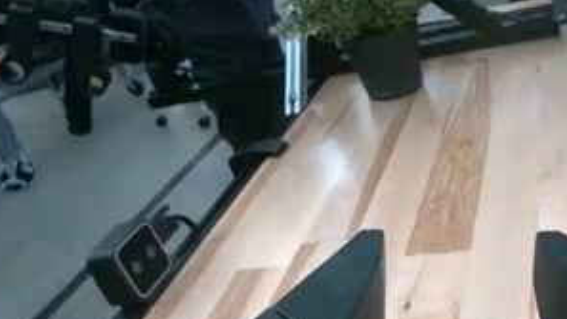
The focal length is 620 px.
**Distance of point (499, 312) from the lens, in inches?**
13.2 in

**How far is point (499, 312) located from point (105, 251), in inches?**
10.6 in

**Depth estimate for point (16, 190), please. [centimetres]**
356.7 cm

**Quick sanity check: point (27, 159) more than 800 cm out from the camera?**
nope

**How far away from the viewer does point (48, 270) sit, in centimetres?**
258.2 cm

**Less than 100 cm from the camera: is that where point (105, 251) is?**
yep

